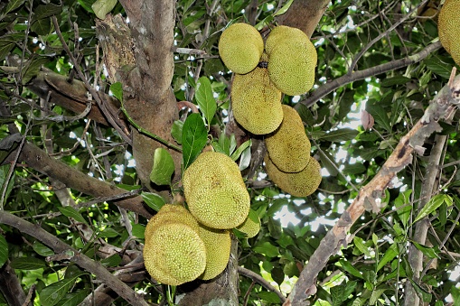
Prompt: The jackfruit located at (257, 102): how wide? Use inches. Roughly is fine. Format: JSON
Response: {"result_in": 10}

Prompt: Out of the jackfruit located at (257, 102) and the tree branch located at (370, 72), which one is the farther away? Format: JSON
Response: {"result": "tree branch"}

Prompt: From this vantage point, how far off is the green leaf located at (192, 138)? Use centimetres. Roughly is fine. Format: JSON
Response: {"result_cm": 300}

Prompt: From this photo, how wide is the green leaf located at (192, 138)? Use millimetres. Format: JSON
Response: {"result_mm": 90}

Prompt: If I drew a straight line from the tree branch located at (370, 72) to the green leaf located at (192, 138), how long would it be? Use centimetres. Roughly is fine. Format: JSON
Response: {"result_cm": 131}

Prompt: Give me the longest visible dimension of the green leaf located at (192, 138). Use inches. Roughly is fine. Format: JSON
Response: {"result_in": 8}

